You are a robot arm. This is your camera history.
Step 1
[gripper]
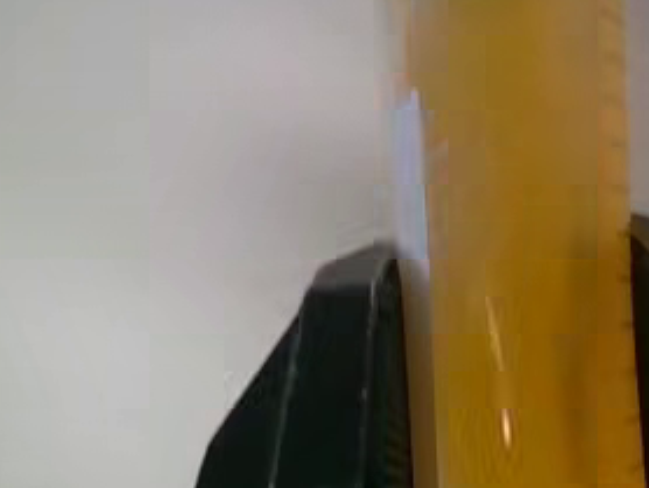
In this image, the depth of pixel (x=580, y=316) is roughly 8.4 centimetres.
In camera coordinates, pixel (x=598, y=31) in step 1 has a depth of 8.5 centimetres.
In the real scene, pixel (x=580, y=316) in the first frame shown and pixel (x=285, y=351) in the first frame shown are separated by 2.8 centimetres, point to point.
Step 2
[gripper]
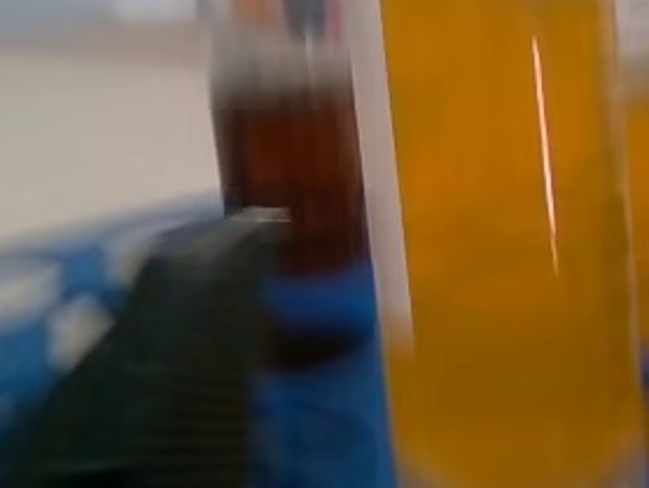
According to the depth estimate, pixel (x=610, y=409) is 10.0 centimetres from the camera.
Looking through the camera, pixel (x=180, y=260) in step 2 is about 9.3 centimetres away.
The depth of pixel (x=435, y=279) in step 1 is 8.7 centimetres.
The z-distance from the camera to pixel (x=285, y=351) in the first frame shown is 7.7 centimetres.
